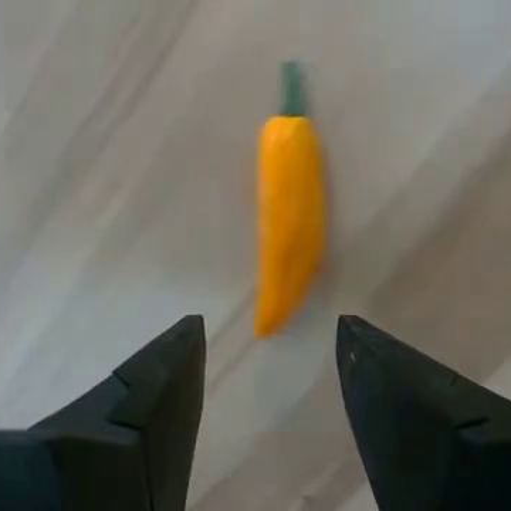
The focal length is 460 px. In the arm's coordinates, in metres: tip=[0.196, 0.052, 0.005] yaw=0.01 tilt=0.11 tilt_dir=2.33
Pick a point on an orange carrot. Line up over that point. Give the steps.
Orange carrot: at (290, 213)
Where the gripper would land: (276, 324)
Error right in the image ≈ 0.002 m
Error up in the image ≈ 0.029 m
Image right, in the arm's axes = (cos(yaw), sin(yaw)) = (cos(0.01), sin(0.01)) = (1.000, 0.010)
Image up, in the arm's axes = (-sin(yaw), cos(yaw)) = (-0.010, 1.000)
Move = error right × image right + error up × image up = 0.002 × (1.000, 0.010) + 0.029 × (-0.010, 1.000) = (0.002, 0.029) m
Goal = tip + move = (0.196, 0.052) + (0.002, 0.029) = (0.198, 0.081) m
Distance to move = √(0.002² + 0.029²) = 0.029 m
Lined up to begin with (within 0.02 m)? 0.029 ≥ 0.02, so no
